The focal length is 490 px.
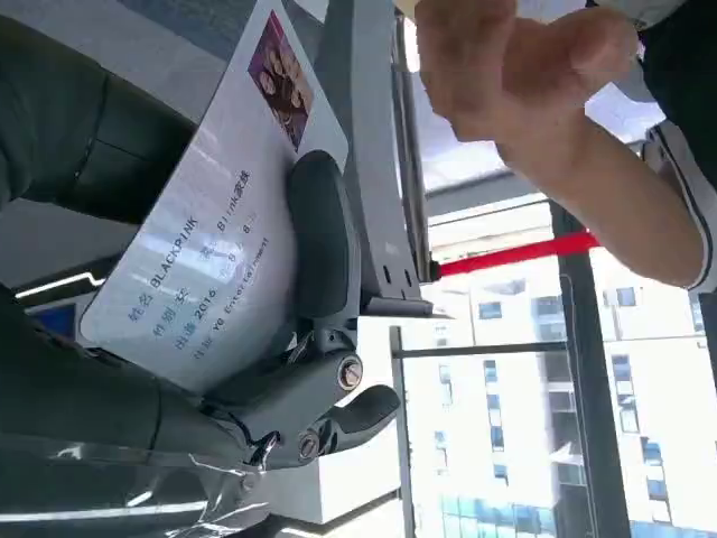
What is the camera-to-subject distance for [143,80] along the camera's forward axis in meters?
1.863

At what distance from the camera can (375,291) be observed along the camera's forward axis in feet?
3.803

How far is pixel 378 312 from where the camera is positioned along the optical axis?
110.7 centimetres

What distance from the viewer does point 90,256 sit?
456.9 cm
